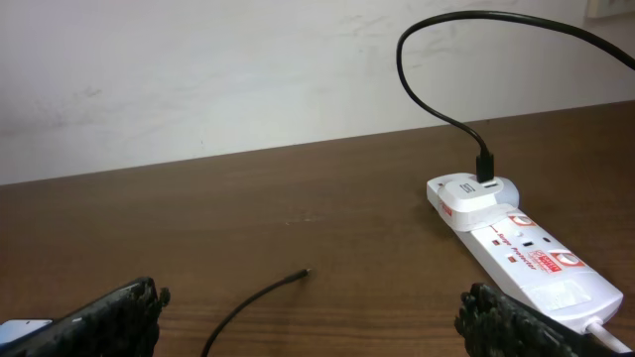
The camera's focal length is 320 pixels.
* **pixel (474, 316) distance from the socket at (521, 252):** 8.9 inches
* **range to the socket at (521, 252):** 10.7 inches
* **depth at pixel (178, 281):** 14.4 inches
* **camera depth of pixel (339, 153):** 22.6 inches
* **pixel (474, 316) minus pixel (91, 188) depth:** -22.4 inches
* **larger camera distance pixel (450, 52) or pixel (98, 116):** pixel (98, 116)
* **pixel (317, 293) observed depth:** 12.3 inches
